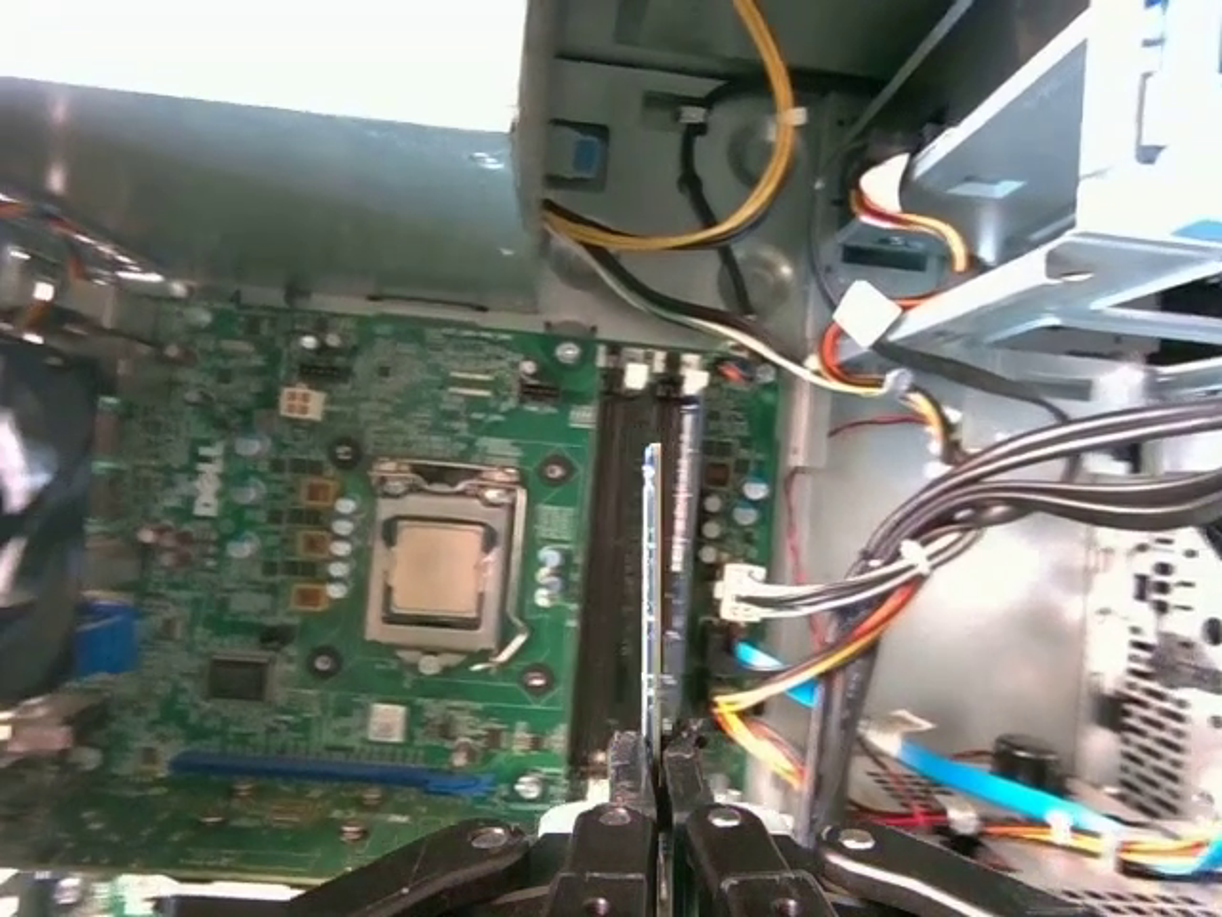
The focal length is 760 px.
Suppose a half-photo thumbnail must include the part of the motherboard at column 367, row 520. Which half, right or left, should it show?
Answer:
left
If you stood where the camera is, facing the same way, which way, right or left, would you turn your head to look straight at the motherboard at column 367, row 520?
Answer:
left
